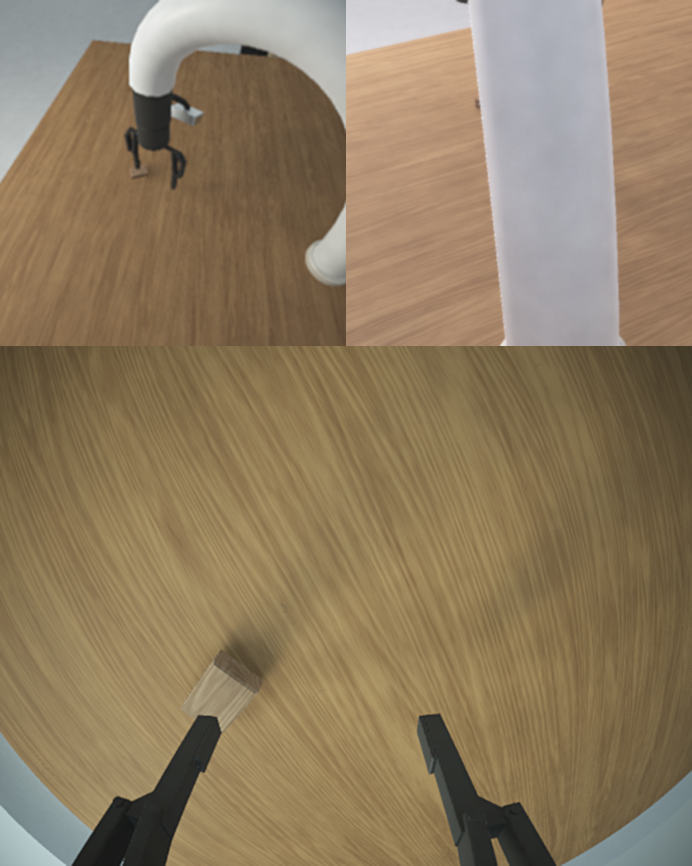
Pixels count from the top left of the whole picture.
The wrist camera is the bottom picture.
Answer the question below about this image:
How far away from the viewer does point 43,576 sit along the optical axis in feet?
0.460

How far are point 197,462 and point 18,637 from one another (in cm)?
19.9

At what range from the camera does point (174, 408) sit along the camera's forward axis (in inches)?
4.57

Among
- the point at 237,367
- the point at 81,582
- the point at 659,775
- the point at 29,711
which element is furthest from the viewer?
the point at 659,775

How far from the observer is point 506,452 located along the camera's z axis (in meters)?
0.127

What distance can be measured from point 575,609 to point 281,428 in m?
0.180

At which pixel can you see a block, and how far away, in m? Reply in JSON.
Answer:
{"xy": [223, 691], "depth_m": 0.150}

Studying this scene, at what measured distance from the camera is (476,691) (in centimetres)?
17.0

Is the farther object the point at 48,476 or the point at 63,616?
the point at 63,616

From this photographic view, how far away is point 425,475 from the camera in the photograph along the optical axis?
131mm

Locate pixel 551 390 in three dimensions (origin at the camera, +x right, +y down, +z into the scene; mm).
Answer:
(103, -107, 114)

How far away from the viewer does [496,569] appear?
5.76 inches

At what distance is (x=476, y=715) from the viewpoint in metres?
0.177

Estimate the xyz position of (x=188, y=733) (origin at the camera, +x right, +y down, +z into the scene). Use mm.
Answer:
(-71, 57, 127)

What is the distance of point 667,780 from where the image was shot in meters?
0.253

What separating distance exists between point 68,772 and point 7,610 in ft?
0.552

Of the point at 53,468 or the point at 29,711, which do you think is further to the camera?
the point at 29,711

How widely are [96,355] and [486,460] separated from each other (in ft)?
0.688
